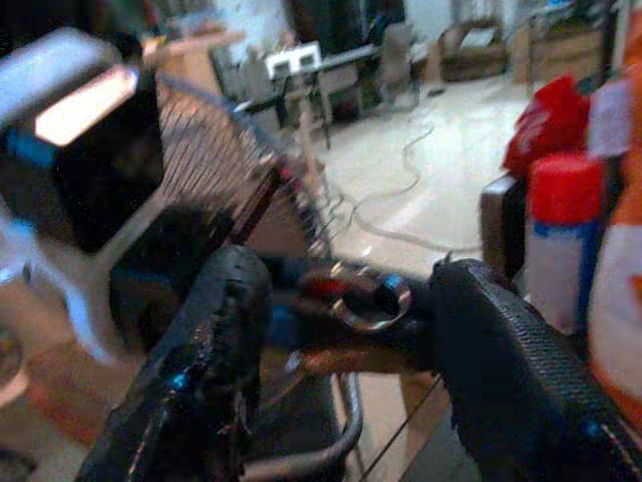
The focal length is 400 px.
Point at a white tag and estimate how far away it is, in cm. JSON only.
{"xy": [609, 121], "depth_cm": 28.9}
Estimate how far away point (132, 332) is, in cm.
12.9
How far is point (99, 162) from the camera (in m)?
0.10
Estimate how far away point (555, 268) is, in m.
0.41
